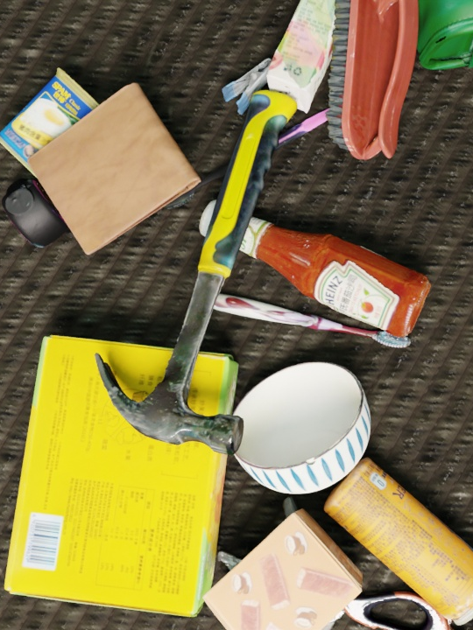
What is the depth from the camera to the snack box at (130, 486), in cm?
67.0
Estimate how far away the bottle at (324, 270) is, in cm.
69.5
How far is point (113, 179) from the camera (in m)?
0.659
